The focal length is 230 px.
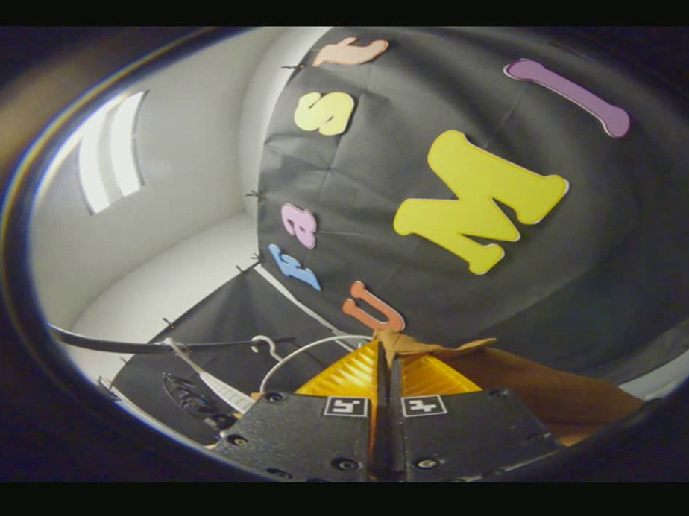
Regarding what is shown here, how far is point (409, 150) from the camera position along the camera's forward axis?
0.383 meters

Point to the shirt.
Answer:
[541,392]

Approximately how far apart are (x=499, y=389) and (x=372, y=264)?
0.641 meters

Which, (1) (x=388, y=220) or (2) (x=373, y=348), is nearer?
(2) (x=373, y=348)

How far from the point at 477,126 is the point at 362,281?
62.1 centimetres

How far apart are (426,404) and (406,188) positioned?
1.541ft

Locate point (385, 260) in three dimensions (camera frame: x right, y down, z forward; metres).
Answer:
(0.119, 0.007, 0.661)

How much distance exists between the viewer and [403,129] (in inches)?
14.01

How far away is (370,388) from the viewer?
8.6cm

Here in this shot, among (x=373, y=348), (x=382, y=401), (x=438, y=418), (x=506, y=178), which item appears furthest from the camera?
(x=506, y=178)

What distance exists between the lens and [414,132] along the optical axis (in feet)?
1.142

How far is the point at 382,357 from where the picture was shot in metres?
0.117

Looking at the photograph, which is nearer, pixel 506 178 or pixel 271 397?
pixel 271 397

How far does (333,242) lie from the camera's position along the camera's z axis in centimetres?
73.6

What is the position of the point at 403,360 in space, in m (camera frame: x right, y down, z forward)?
(0.031, 0.064, 0.111)

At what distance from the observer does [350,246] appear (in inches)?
27.77

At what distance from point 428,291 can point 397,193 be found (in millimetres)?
342

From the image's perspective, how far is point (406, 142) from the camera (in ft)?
1.229
